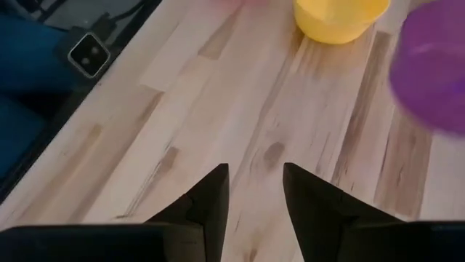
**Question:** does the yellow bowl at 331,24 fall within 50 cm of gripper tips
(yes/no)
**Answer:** yes

